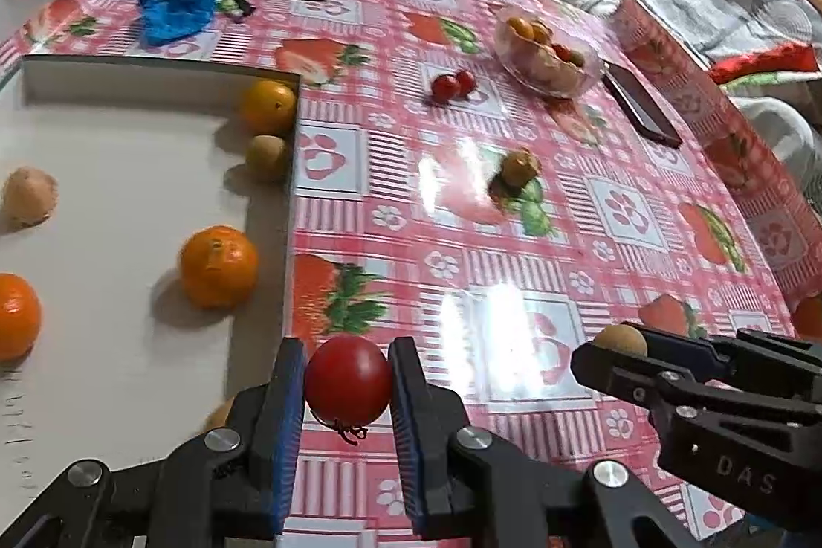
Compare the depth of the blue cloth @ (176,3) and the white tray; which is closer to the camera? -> The white tray
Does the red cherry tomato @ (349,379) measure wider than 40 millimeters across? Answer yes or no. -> No
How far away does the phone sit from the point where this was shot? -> Roughly 426 millimeters
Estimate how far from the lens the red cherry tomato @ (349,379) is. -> Roughly 102 millimeters
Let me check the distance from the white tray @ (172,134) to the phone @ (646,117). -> Roughly 486 millimeters
